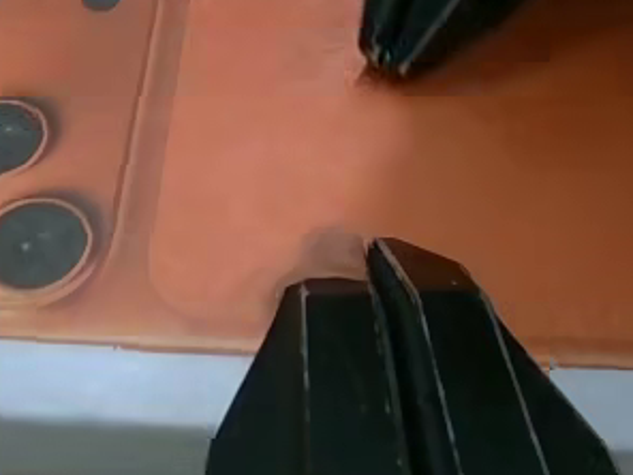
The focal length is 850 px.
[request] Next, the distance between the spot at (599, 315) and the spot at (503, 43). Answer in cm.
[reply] around 4.3 cm
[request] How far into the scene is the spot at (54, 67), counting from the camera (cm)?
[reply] around 12.1 cm
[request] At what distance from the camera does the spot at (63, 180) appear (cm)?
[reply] around 11.0 cm
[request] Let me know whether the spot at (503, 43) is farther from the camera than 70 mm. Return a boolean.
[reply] true
